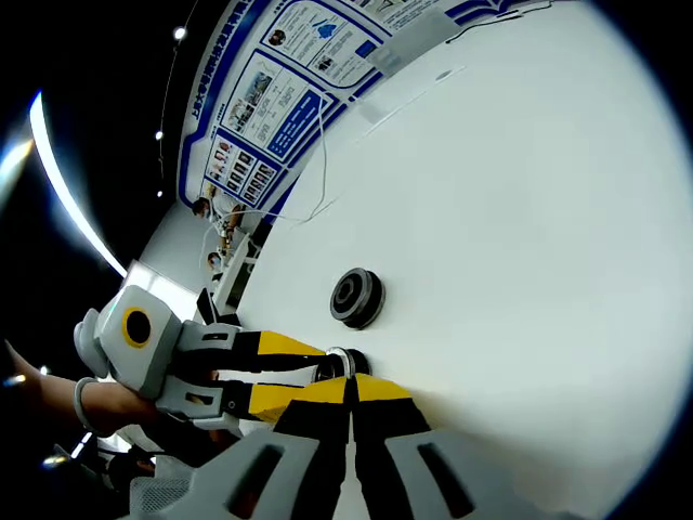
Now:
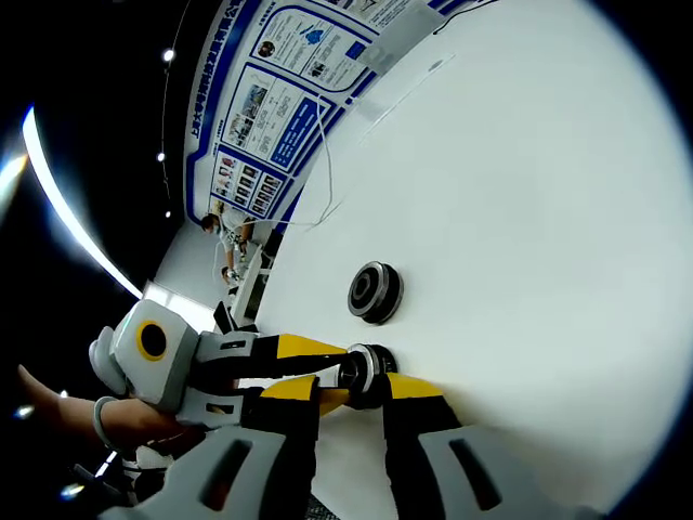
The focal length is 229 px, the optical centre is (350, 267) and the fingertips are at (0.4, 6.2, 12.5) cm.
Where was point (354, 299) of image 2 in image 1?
[337, 303]
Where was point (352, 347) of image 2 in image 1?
[330, 349]
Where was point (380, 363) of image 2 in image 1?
[355, 367]
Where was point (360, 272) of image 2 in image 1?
[343, 277]
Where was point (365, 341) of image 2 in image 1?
[344, 345]
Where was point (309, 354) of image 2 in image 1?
[289, 353]
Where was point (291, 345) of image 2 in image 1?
[273, 342]
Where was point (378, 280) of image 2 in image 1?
[361, 286]
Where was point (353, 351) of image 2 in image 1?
[331, 354]
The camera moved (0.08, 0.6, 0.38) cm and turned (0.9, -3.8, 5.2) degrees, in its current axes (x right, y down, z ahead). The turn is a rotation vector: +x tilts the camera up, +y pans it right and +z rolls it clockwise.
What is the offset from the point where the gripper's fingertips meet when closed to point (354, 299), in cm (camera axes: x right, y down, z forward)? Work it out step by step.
Match in image 1: (337, 303)
Lens distortion: small
Corrected for the turn = (337, 303) rotated by (-0.9, 3.8, -5.2) degrees = (356, 307)
Disparity in y = 307 − 299 = 8 px, too small to triangulate
Estimated depth ≈ 16.6 cm
Right of the camera = (x − centre x) × depth ÷ focal length = (354 − 350) × 16.6 ÷ 229 = 0.3 cm
Down from the camera = (y − centre y) × depth ÷ focal length = (299 − 267) × 16.6 ÷ 229 = 2.3 cm
From the fingertips = (right, down, depth) − fingertips = (0.3, 2.3, 16.6) − (0.4, 6.2, 12.5) = (-0.1, -3.9, 4.1) cm
Would the fingertips close on that exact spot? no
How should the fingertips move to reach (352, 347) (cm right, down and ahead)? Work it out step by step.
Match in image 1: (330, 349)
Lens distortion: small
Corrected for the turn = (330, 349) rotated by (-0.9, 3.8, -5.2) degrees = (353, 354)
Disparity in y = 354 − 347 = 7 px, too small to triangulate
Estimated depth ≈ 14.4 cm
Right of the camera ≈ 0.1 cm
Down from the camera ≈ 5.2 cm
From the fingertips = (right, down, depth) − fingertips = (0.1, 5.2, 14.4) − (0.4, 6.2, 12.5) = (-0.3, -1.0, 1.9) cm
Would the fingertips close on that exact spot? no
